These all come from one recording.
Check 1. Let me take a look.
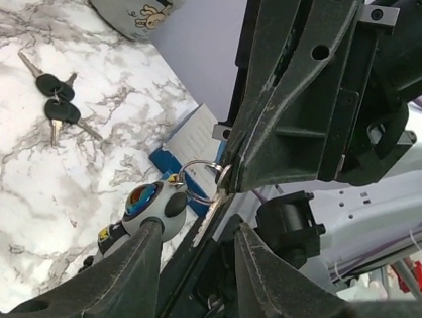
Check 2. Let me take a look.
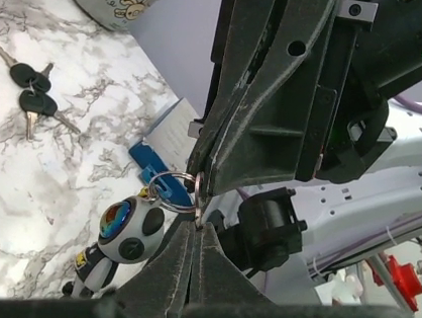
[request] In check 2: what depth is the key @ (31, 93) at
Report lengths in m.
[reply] 0.439 m from the camera.
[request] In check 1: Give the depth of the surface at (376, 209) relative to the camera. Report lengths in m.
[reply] Roughly 0.466 m.
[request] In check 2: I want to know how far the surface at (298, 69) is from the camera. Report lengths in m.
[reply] Approximately 0.201 m.
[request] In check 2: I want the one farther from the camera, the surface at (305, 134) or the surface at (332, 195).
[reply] The more distant is the surface at (332, 195).
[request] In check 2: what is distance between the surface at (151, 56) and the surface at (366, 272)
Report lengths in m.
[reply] I get 1.052 m.
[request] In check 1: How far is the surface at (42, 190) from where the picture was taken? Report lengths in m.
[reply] About 0.390 m.
